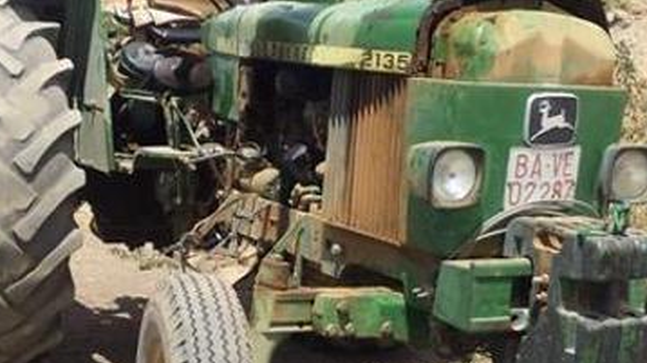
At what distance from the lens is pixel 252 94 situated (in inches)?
217

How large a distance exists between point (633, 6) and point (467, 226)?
342 inches

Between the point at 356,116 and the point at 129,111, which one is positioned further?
the point at 129,111

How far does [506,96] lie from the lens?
426cm

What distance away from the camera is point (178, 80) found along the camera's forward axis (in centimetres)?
604

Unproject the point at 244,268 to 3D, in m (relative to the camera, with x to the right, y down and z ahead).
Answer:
(-0.30, 0.33, 5.35)

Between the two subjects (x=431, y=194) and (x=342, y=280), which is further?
(x=342, y=280)

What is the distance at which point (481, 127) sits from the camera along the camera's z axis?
168 inches

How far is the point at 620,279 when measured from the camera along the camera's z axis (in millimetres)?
4010

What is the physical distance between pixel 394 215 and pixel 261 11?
125 cm

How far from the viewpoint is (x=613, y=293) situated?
4.11 m

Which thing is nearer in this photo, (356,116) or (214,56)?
(356,116)

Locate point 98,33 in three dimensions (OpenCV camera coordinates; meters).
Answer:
(-1.02, -0.67, 6.37)

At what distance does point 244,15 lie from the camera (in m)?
5.45

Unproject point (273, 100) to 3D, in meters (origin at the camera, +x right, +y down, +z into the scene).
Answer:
(-0.19, -0.32, 5.52)

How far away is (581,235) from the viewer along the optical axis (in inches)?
158

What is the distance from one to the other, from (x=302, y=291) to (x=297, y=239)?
0.33 m

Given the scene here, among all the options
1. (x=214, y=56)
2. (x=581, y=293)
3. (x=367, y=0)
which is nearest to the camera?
(x=581, y=293)

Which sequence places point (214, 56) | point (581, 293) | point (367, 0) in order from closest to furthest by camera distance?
point (581, 293) < point (367, 0) < point (214, 56)

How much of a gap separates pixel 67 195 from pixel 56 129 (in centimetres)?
27

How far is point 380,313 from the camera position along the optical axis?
462cm

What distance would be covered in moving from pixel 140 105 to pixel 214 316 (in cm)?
228

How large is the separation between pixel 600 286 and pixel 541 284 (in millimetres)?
242
